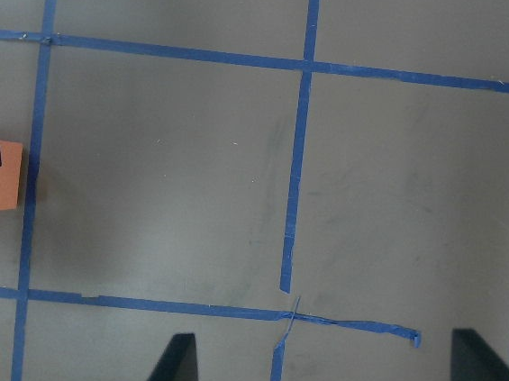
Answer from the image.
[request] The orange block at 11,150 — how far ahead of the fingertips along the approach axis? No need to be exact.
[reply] 22 cm
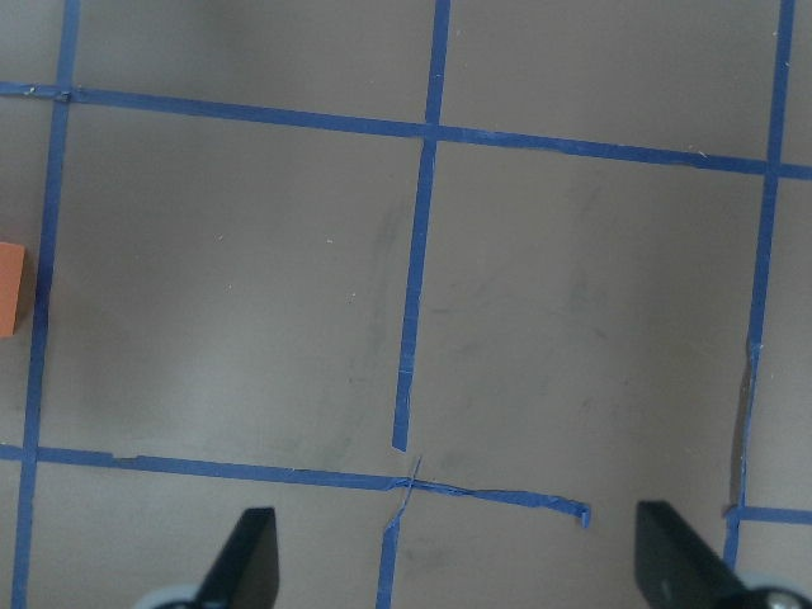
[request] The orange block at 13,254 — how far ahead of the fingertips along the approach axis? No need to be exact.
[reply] 22 cm
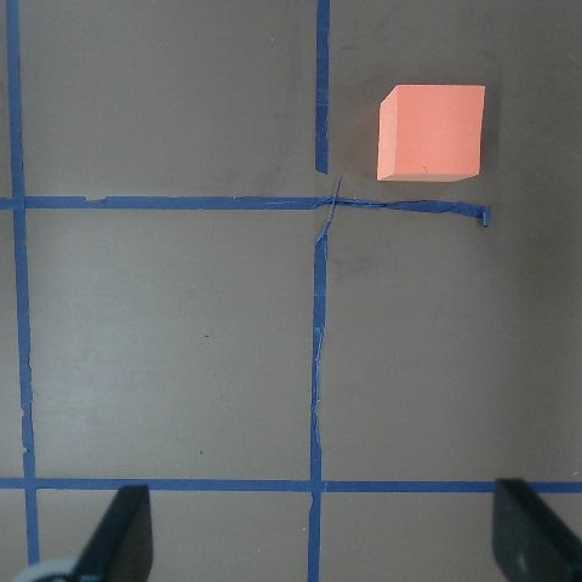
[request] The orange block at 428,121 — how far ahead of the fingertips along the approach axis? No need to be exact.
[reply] 24 cm
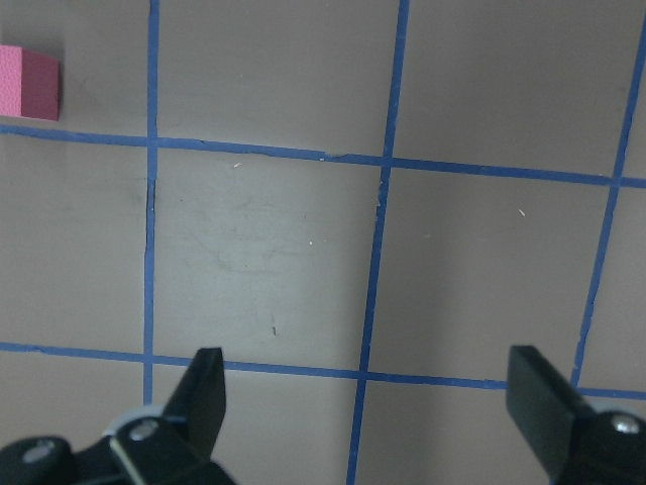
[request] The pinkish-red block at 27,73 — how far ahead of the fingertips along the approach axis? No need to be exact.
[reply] 29 cm
